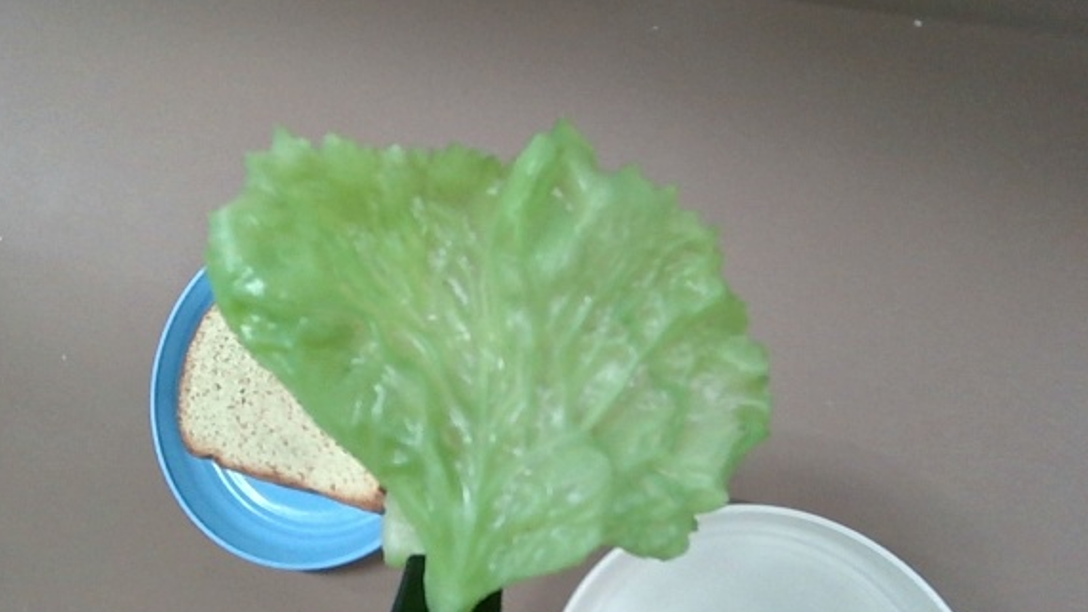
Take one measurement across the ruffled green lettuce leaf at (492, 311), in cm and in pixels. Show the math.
Physical size ≈ 9.6 cm
Endpoints: (388, 149), (649, 557)
Size in the image = √((649 - 388)² + (557 - 149)²) = 484 px
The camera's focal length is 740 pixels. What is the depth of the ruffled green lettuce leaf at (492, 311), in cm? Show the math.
Distance from the camera = focal length × physical size / size in the image = 740 × 9.6 / 484 = 14.7 cm
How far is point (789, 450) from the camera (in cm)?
36.2
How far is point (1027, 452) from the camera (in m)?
0.335
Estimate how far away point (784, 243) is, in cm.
37.6
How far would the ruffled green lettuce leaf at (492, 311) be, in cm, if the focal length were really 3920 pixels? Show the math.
Distance from the camera = focal length × physical size / size in the image = 3920 × 9.6 / 484 = 77.8 cm
